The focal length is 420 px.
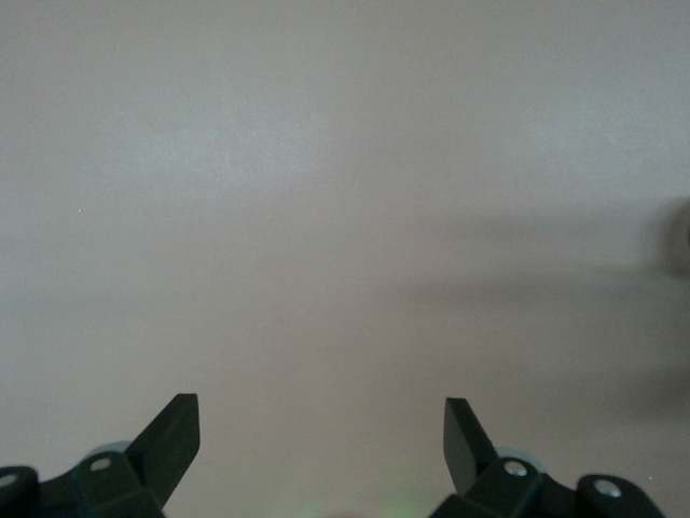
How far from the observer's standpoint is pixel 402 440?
65.4cm

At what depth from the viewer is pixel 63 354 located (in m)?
0.656

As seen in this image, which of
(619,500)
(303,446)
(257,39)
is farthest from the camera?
(303,446)

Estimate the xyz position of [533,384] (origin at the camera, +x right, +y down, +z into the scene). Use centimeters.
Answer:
(27.9, 18.3, 62.8)

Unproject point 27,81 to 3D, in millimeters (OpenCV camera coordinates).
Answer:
(-452, -257, 585)

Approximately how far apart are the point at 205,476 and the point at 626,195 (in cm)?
77.1

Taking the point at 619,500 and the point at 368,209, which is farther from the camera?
the point at 368,209

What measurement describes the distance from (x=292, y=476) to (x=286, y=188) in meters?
0.459

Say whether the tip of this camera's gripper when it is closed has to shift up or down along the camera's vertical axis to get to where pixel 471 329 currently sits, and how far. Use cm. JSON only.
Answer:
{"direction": "down", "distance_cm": 3.5}

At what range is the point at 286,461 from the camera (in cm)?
67.0

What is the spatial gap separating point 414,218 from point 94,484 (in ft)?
1.741

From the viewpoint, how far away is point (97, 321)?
64.3 centimetres

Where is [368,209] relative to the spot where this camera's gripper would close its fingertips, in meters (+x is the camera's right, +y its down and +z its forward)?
(0.038, -0.139, 0.431)

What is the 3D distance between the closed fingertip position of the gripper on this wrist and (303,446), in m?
0.553

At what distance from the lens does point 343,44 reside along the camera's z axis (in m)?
0.558

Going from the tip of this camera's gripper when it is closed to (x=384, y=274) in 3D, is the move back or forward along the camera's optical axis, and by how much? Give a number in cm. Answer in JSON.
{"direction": "forward", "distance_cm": 44.5}

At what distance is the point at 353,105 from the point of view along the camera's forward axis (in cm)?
57.1

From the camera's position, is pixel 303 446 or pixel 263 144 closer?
pixel 263 144

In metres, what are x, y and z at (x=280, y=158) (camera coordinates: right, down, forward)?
(-0.095, -0.148, 0.588)

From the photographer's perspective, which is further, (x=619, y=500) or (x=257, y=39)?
(x=257, y=39)

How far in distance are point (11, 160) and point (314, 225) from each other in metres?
0.454

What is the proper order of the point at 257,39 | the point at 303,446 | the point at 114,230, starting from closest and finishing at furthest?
the point at 257,39
the point at 114,230
the point at 303,446

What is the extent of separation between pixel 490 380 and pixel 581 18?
0.511 m

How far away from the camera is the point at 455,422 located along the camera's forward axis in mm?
134

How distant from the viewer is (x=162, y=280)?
0.627m

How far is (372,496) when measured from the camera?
67.4cm

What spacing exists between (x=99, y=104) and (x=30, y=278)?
0.946 feet
